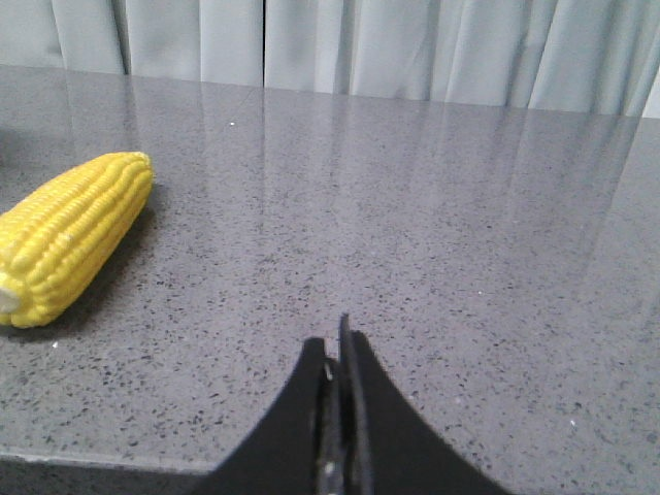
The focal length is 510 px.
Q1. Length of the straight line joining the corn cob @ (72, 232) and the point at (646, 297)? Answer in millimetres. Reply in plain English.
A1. Between the corn cob @ (72, 232) and the point at (646, 297), the distance is 322 millimetres.

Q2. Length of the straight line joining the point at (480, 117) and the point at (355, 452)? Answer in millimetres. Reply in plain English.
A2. Between the point at (480, 117) and the point at (355, 452), the distance is 676 millimetres.

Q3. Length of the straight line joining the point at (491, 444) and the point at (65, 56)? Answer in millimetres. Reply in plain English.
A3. Between the point at (491, 444) and the point at (65, 56), the distance is 771 millimetres.

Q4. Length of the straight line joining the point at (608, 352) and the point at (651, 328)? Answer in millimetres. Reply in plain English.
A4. Between the point at (608, 352) and the point at (651, 328), the distance is 41 millimetres.

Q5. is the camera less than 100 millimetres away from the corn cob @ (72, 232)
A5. no

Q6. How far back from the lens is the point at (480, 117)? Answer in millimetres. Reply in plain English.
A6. Along the camera's viewing axis, the point at (480, 117) is 692 millimetres out.

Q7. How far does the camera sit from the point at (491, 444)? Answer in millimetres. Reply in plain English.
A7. Measured from the camera, the point at (491, 444) is 202 millimetres away.

